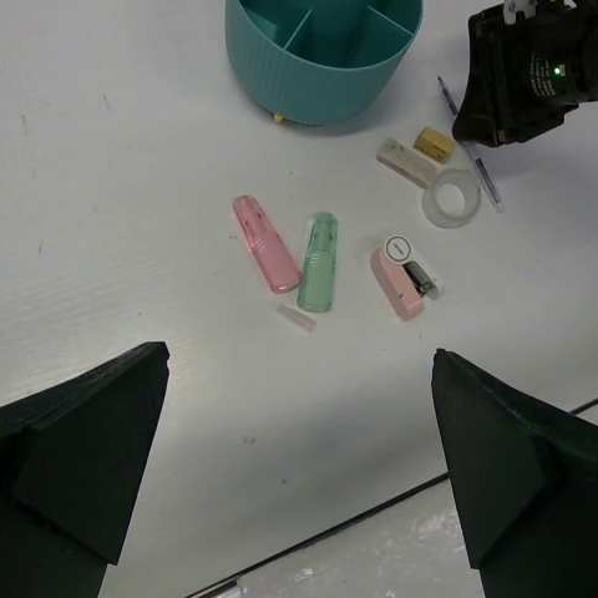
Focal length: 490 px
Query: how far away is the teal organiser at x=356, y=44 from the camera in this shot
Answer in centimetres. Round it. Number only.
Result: 39
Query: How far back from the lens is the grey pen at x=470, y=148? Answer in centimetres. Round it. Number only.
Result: 47
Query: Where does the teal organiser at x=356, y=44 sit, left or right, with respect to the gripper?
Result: right
